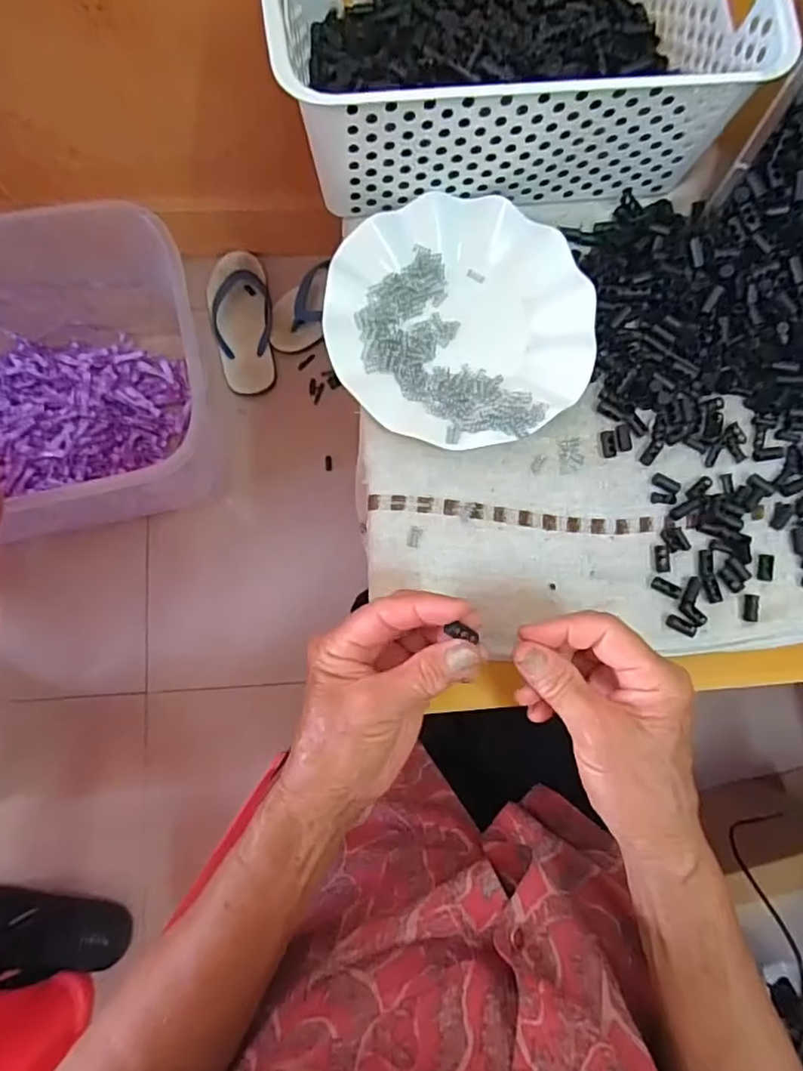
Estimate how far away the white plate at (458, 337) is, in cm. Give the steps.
Edges: (321, 320), (595, 320)
Actual span ~ 19.3 cm
Span in pixels = 595 - 321 = 274 px
Focal length ~ 590 px
Depth = focal length * actual span / span in pixels = 590 * 19.3 / 274 = 41.6 cm
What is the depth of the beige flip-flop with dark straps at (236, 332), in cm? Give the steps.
Edges: (229, 252), (255, 396)
Actual span ~ 23.5 cm
Span in pixels = sqrt((255 - 229)**2 + (396 - 252)**2) = 146 px
Depth = focal length * actual span / span in pixels = 590 * 23.5 / 146 = 95.0 cm
